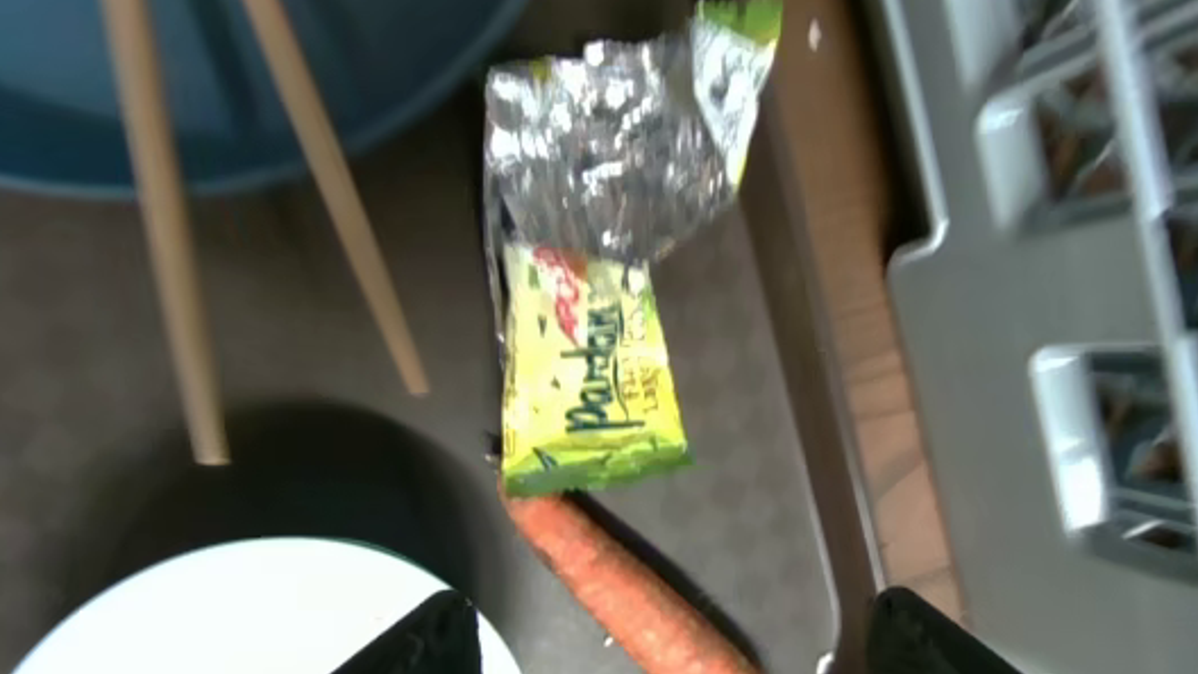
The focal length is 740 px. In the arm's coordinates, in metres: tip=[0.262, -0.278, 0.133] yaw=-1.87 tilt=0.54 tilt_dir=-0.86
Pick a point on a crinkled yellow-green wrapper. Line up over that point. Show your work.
Crinkled yellow-green wrapper: at (593, 409)
Spot straight below the gripper: (532, 479)
Error right in the image ≈ 0.019 m
Error up in the image ≈ 0.020 m
Image right, in the arm's axes = (cos(yaw), sin(yaw)) = (cos(-1.87), sin(-1.87)) = (-0.295, -0.956)
Image up, in the arm's axes = (-sin(yaw), cos(yaw)) = (0.956, -0.295)
Move = error right × image right + error up × image up = 0.019 × (-0.295, -0.956) + 0.020 × (0.956, -0.295) = (0.014, -0.024) m
Goal = tip + move = (0.262, -0.278) + (0.014, -0.024) = (0.276, -0.302) m
Distance to move = √(0.014² + (-0.024)²) = 0.028 m
Lined up to begin with (within 0.02 m)? 0.028 ≥ 0.02, so no
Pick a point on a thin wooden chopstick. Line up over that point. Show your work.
Thin wooden chopstick: at (300, 94)
Spot straight below the gripper: (532, 479)
Error right in the image ≈ -0.056 m
Error up in the image ≈ 0.091 m
Image right, in the arm's axes = (cos(yaw), sin(yaw)) = (cos(-1.87), sin(-1.87)) = (-0.295, -0.956)
Image up, in the arm's axes = (-sin(yaw), cos(yaw)) = (0.956, -0.295)
Move = error right × image right + error up × image up = -0.056 × (-0.295, -0.956) + 0.091 × (0.956, -0.295) = (0.104, 0.027) m
Goal = tip + move = (0.262, -0.278) + (0.104, 0.027) = (0.366, -0.251) m
Distance to move = √(0.104² + 0.027²) = 0.107 m
Lined up to begin with (within 0.02 m)? 0.107 ≥ 0.02, so no
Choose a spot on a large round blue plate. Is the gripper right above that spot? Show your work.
Large round blue plate: at (400, 17)
Spot straight below the gripper: (532, 479)
Error right in the image ≈ -0.038 m
Error up in the image ≈ 0.129 m
Image right, in the arm's axes = (cos(yaw), sin(yaw)) = (cos(-1.87), sin(-1.87)) = (-0.295, -0.956)
Image up, in the arm's axes = (-sin(yaw), cos(yaw)) = (0.956, -0.295)
Move = error right × image right + error up × image up = -0.038 × (-0.295, -0.956) + 0.129 × (0.956, -0.295) = (0.135, -0.002) m
Goal = tip + move = (0.262, -0.278) + (0.135, -0.002) = (0.397, -0.280) m
Distance to move = √(0.135² + (-0.002)²) = 0.135 m
Lined up (within 0.02 m)? 0.135 ≥ 0.02, so no
